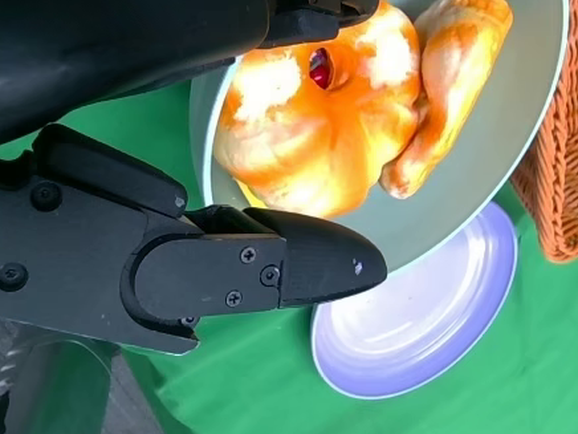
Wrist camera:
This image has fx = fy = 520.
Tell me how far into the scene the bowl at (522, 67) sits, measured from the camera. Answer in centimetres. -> 26.6 cm
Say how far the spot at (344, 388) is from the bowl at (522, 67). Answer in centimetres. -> 29.3 cm
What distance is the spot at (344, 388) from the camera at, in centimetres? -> 44.3 cm
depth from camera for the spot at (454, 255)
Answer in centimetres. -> 44.8 cm
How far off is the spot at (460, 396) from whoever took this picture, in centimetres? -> 56.7 cm
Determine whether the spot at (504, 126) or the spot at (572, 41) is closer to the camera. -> The spot at (504, 126)
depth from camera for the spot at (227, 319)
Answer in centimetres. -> 38.3 cm
